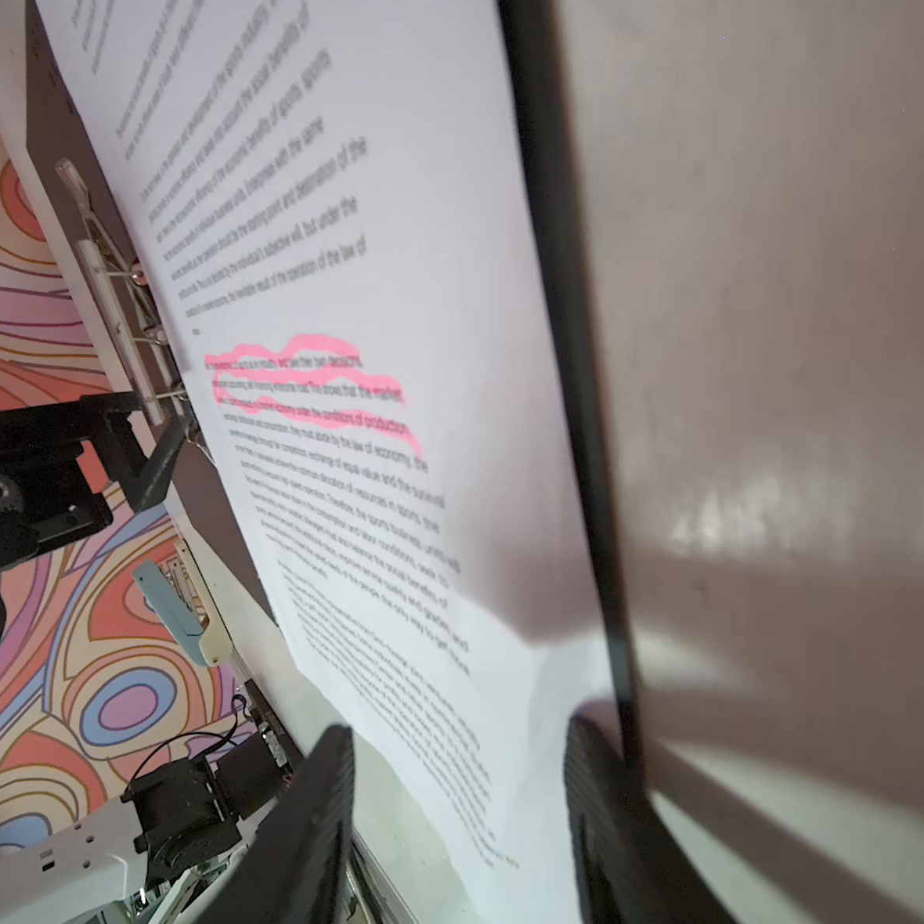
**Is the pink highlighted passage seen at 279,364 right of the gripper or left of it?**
Left

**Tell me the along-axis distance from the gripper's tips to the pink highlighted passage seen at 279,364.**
78 millimeters

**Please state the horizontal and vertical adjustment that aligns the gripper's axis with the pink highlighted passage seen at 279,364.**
Left by 46 millimeters, up by 43 millimeters

